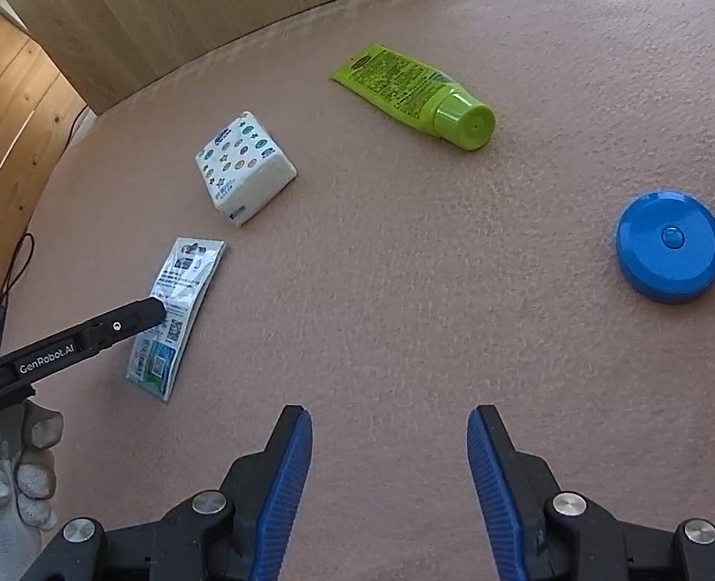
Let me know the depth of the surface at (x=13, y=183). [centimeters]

53.5

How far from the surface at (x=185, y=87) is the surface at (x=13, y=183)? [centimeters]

35.3

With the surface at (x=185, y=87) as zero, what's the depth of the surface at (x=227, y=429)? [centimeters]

-22.3

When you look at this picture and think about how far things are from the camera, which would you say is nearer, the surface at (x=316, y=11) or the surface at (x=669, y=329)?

surface at (x=669, y=329)

